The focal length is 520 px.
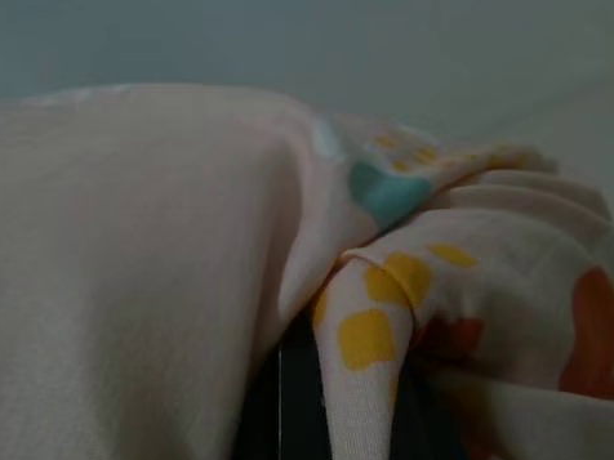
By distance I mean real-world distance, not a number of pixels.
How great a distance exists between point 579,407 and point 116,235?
0.085 metres

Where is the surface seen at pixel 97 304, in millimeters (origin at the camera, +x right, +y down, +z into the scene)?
(-30, 11, 74)

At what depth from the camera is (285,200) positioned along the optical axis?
104mm

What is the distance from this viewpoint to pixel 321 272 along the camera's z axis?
0.087 meters

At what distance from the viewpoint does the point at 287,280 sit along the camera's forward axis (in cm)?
8.5

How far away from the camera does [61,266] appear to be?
0.081 metres

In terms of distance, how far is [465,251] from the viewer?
0.093 meters

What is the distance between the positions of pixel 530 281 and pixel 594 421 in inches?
1.01

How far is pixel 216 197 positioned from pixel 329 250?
0.026 m

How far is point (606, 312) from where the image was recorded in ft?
0.355

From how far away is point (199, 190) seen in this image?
104mm

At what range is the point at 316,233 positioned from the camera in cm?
9.4

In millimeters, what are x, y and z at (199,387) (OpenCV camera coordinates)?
(-15, 22, 71)

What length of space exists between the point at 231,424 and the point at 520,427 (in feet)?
0.161

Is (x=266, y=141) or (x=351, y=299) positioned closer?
(x=351, y=299)

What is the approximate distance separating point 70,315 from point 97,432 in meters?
0.018

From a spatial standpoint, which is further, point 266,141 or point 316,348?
point 266,141

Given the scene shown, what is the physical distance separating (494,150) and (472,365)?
70mm

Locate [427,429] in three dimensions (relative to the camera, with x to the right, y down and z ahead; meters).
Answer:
(0.016, 0.027, 0.070)

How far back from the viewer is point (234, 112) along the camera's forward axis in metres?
0.135
